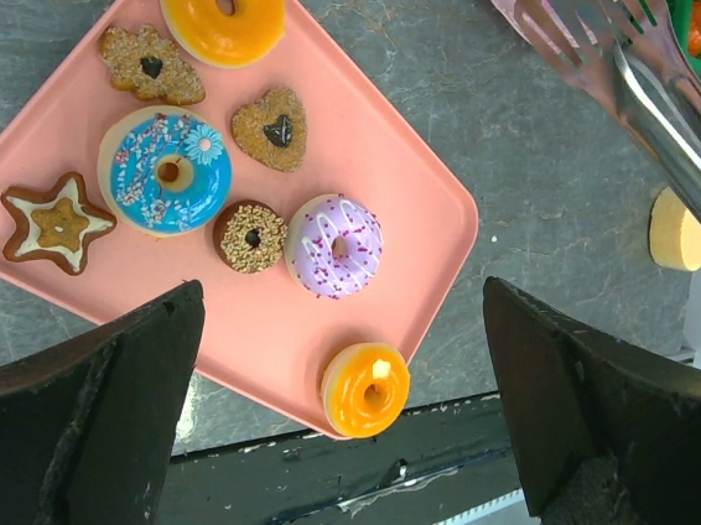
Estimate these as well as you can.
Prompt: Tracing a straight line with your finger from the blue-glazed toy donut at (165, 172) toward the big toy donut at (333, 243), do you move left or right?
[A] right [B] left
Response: [A]

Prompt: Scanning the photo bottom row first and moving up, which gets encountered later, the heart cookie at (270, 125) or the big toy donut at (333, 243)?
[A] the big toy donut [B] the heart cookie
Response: [B]

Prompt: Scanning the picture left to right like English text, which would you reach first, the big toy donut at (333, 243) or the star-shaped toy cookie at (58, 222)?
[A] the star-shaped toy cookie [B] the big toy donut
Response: [A]

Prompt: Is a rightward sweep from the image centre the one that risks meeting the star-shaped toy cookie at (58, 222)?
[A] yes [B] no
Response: [B]

